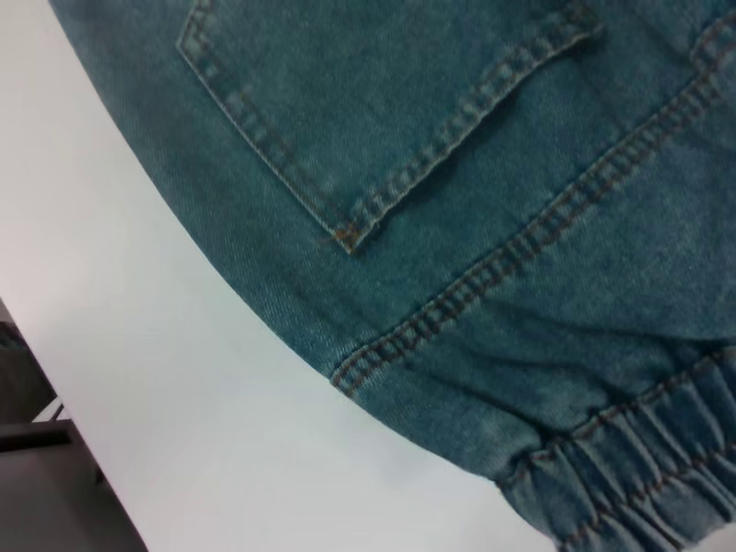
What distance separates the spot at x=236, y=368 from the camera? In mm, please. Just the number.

263

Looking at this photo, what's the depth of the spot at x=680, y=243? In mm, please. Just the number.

215

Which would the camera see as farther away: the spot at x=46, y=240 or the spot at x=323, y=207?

spot at x=46, y=240

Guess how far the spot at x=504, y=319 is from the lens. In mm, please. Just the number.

226

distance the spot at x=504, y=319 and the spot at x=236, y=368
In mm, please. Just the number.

103

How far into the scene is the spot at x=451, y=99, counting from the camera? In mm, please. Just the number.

244

